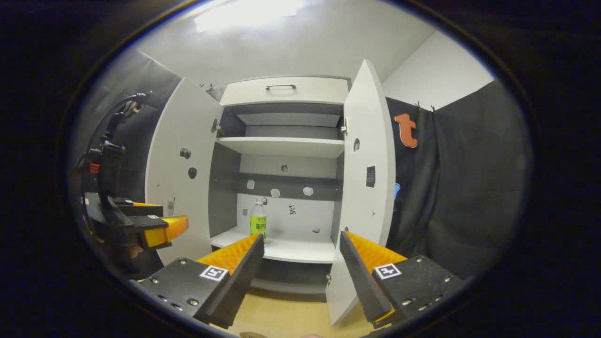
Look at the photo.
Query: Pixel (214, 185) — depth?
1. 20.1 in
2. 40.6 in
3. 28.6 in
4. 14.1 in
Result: 1.
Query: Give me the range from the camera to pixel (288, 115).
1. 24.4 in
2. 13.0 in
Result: 1.
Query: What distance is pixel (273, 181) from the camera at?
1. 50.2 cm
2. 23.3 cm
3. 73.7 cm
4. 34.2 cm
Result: 3.
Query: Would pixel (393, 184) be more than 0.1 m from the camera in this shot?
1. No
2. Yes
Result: 2.
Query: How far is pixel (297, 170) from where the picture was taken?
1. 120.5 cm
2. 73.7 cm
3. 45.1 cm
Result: 2.
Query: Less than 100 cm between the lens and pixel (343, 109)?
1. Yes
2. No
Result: 1.
